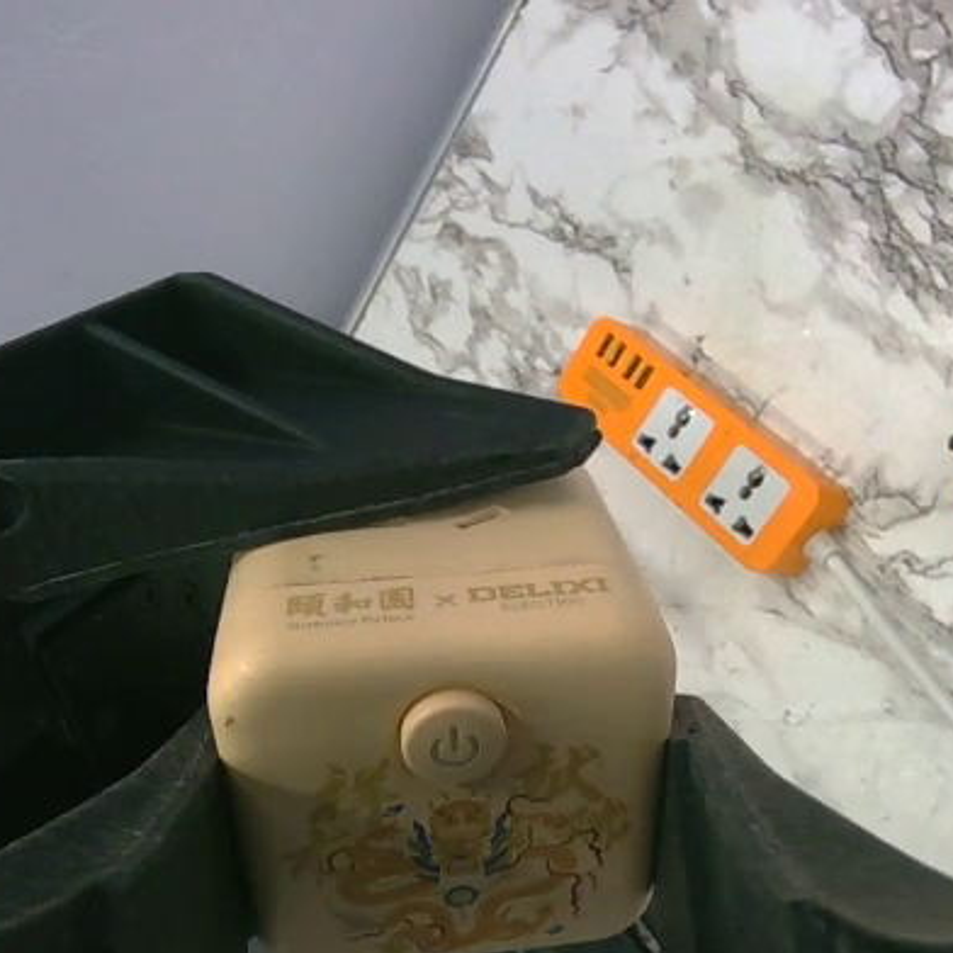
<question>If the photo were cut vertically halfway between the beige cube adapter and the orange power strip, would the orange power strip be on the right or left piece?</question>
<answer>Right.</answer>
<question>Suppose someone stood far beyond both objects, looking straight back toward the camera. Which would be farther from them, the orange power strip or the beige cube adapter?</question>
<answer>The beige cube adapter.</answer>
<question>Which way should a virtual pan shift the view, left or right, so that the orange power strip drifts toward the edge?</question>
<answer>Left.</answer>
<question>Suppose someone insists the orange power strip is not closer to the camera than the beige cube adapter. Are they wrong or right?</question>
<answer>Right.</answer>
<question>Treated as a south-up map, would the beige cube adapter lie to the north of the orange power strip?</question>
<answer>Yes.</answer>
